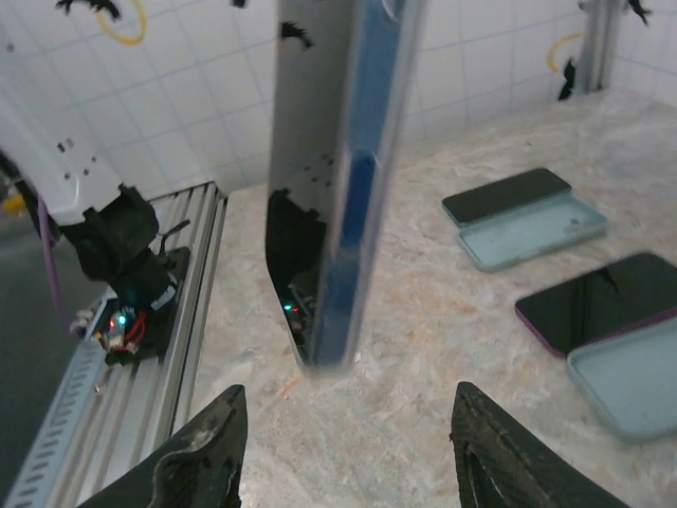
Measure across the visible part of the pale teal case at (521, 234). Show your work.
Real size: about 15.2 cm
Opposite edges: (468, 253), (593, 209)
Apparent size = sqrt((593 - 468)^2 + (253 - 209)^2) = 133 px
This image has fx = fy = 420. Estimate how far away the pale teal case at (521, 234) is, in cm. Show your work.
Distance from the camera = focal length * real size / apparent size = 420 * 15.2 / 133 = 48.0 cm
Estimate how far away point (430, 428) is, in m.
0.319
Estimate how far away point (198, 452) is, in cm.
7.0
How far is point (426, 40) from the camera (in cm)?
68.8
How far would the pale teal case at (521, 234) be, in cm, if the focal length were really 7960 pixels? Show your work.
Distance from the camera = focal length * real size / apparent size = 7960 * 15.2 / 133 = 909.7 cm
